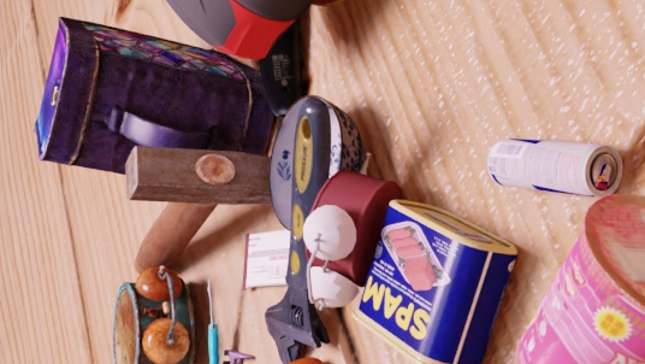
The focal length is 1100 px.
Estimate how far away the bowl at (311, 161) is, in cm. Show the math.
Edge pixels: (352, 120), (273, 207)
Physical size ~ 9.9 cm
Size in the image = sqrt((352 - 273)**2 + (207 - 120)**2) = 118 px
Distance = focal length * physical size / size in the image = 1100 * 9.9 / 118 = 92.3 cm
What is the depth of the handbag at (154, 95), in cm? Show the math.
Edge pixels: (44, 86), (271, 132)
Physical size ~ 22.5 cm
Size in the image = sqrt((271 - 44)**2 + (132 - 86)**2) = 232 px
Distance = focal length * physical size / size in the image = 1100 * 22.5 / 232 = 106.7 cm
